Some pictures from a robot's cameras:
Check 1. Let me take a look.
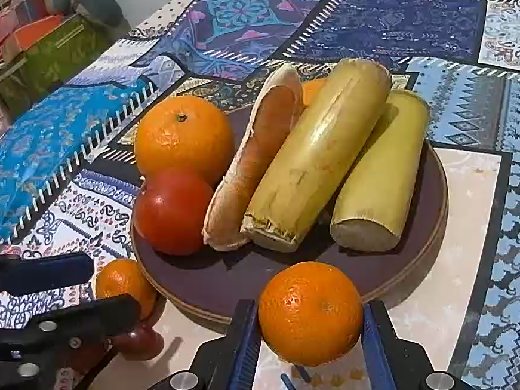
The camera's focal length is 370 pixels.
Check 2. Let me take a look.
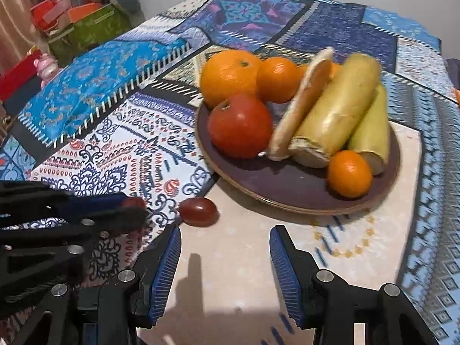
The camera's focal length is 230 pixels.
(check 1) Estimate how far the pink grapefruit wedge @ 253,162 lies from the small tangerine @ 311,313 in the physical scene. 10.8 cm
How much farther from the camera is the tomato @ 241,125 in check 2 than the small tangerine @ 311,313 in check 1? 4.9 cm
